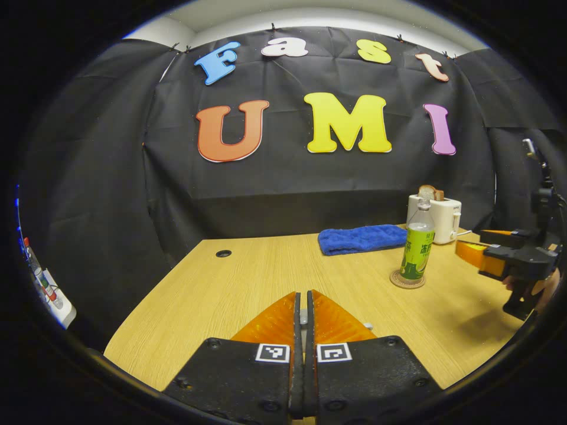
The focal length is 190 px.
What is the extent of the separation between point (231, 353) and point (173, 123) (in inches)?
34.92

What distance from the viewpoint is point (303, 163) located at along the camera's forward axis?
657 mm

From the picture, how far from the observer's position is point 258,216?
69.6 cm

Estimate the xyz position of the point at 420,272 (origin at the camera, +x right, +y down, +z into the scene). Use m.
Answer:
(0.276, 0.139, 0.293)

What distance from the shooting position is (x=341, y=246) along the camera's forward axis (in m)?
0.513

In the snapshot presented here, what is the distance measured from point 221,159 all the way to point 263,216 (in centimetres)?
29.6

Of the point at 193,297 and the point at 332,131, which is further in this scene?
the point at 332,131

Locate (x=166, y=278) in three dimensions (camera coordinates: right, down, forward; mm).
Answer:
(-322, 198, 410)

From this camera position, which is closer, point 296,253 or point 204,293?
point 204,293

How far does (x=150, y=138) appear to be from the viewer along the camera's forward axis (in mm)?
612

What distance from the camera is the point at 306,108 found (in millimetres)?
627

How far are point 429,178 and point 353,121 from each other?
0.406 meters

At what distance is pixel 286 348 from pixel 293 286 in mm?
340

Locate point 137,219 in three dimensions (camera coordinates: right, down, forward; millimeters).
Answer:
(-589, 25, 593)

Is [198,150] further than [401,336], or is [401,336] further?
[198,150]

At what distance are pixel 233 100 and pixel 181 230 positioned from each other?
0.655m

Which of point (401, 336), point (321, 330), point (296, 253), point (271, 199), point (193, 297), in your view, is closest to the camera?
point (321, 330)

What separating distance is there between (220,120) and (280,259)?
0.642 metres

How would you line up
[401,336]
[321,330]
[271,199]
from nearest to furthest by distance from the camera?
[321,330], [401,336], [271,199]

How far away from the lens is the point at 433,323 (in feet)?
0.601

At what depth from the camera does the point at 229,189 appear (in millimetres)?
680

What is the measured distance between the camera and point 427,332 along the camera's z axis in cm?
17.0

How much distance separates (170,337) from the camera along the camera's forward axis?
0.679ft
